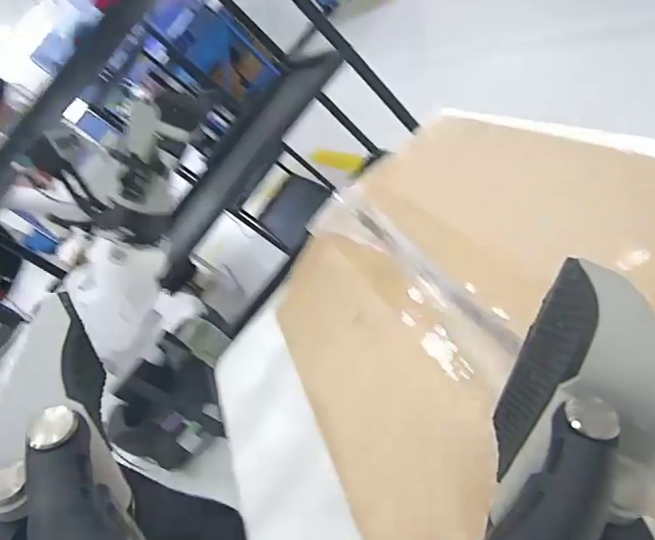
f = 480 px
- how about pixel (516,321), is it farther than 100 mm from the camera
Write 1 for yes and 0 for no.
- 1
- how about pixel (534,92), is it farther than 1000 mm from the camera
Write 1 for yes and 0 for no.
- 1
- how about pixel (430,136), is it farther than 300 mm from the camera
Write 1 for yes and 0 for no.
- 1
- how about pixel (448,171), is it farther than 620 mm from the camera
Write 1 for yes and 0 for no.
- 0
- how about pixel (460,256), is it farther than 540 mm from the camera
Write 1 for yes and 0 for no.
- 0
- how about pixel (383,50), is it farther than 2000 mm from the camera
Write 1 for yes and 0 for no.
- 1
